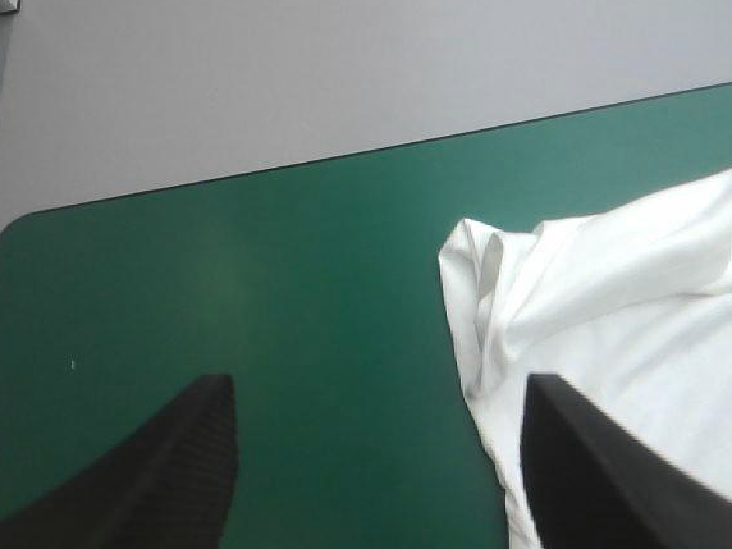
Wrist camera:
estimated 3D distance, the spot at pixel [90, 494] to the spot at pixel [362, 430]: 12.0 inches
estimated 3D distance, the spot at pixel [150, 480] to the spot at pixel [645, 191]: 15.0 inches
estimated 3D distance, the spot at pixel [252, 493] to the spot at pixel [625, 466]: 12.7 inches
the spot at pixel [625, 466] depth: 3.3 inches
the spot at pixel [252, 493]/the spot at pixel [147, 539] farther from lens: the spot at pixel [252, 493]
camera range to the spot at pixel [150, 480]: 3.2 inches
the spot at pixel [90, 494] observed depth: 3.1 inches
depth to the spot at pixel [362, 430]: 14.7 inches
